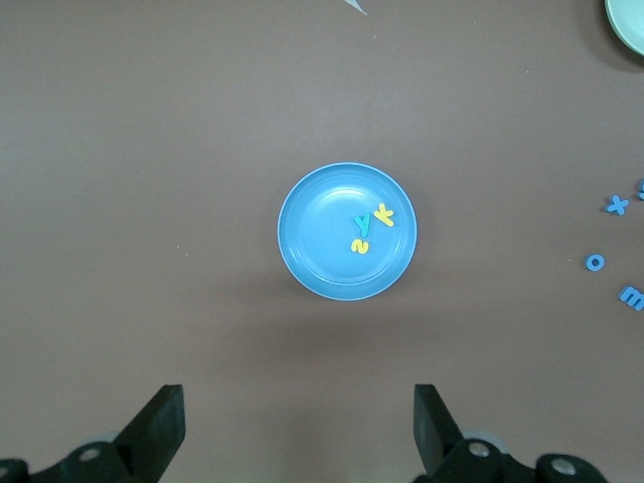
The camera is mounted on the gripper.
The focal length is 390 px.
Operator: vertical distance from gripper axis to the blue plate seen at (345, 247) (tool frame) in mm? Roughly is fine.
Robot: Up: 25 mm.
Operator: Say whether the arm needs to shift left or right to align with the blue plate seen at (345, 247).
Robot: Right.
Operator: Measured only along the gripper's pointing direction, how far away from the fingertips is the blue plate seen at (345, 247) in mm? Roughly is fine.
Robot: 413 mm.
